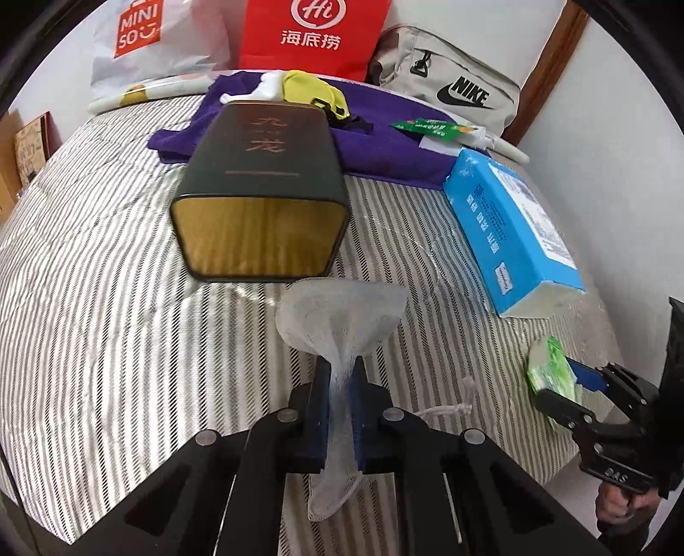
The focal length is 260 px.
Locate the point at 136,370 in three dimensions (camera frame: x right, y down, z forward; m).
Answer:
(-0.102, 0.037, 0.100)

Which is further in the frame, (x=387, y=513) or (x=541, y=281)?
(x=541, y=281)

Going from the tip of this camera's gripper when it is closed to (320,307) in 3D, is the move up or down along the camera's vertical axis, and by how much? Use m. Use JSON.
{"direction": "up", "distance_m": 0.030}

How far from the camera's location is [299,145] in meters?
0.114

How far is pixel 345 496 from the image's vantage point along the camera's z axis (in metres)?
0.096

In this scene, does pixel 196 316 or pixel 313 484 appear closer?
pixel 313 484

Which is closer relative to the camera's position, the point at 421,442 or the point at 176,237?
the point at 421,442

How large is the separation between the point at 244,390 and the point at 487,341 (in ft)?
0.524

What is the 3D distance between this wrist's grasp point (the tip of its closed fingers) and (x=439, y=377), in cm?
6.2

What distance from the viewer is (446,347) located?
0.154 m

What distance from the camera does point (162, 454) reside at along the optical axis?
0.085 metres

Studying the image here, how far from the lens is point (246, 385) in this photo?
0.114 metres

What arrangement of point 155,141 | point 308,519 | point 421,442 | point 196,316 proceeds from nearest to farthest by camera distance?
1. point 421,442
2. point 308,519
3. point 196,316
4. point 155,141

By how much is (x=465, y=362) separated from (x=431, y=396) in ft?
0.119

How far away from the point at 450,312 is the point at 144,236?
21.5cm

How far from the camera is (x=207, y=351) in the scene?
11.7 centimetres

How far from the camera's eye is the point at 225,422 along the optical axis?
10.3cm

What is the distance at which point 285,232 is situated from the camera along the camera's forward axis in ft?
0.367

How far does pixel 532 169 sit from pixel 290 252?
2.553 ft

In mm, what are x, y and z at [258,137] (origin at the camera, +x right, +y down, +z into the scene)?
(-40, -80, 111)

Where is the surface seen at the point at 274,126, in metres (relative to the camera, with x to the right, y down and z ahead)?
(-0.035, -0.094, 0.120)

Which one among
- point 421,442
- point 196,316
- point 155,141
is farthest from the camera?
point 155,141

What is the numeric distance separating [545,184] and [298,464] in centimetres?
80.1

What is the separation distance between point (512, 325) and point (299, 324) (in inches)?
6.76

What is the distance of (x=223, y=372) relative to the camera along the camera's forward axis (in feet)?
0.375

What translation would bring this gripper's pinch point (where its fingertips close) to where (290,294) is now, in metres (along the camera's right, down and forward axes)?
(-0.024, -0.036, 0.002)

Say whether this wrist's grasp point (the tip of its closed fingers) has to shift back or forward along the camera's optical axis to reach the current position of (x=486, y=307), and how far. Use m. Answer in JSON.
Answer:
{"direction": "forward", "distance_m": 0.049}
